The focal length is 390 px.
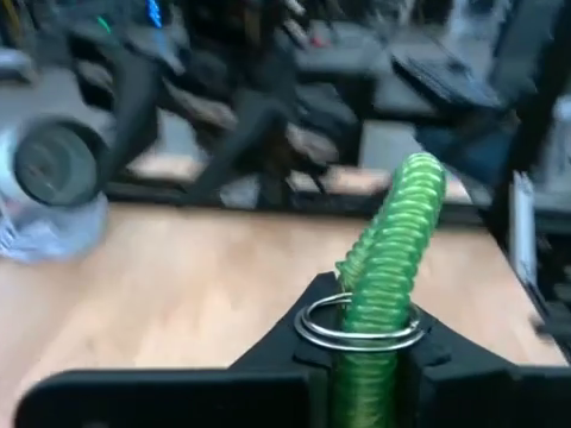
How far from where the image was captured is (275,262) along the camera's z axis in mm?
532

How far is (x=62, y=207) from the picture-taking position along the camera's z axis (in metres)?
0.46

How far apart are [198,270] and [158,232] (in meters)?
0.11

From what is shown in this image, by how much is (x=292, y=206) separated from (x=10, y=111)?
343.1 centimetres

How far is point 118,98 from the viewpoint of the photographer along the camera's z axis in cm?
22.6

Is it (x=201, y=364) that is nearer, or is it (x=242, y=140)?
(x=242, y=140)

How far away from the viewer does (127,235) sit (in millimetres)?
564

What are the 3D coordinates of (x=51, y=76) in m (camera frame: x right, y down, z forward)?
(-2.288, -1.348, 3.916)

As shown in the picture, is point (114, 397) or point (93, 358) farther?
point (93, 358)

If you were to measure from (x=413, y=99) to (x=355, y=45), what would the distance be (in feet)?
0.82

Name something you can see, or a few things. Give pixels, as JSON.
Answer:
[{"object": "metal ring", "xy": [357, 323]}, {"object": "green coiled cord", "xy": [397, 244]}]

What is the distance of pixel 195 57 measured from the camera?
9.48 inches

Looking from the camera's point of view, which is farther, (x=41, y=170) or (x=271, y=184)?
(x=271, y=184)

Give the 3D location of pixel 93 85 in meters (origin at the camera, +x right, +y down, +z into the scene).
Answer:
(-0.124, -0.084, 0.257)

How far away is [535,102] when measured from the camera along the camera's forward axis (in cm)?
48.3

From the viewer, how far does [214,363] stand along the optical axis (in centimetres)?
39.8

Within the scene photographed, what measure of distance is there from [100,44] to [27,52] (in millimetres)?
4664

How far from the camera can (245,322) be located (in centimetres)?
44.3
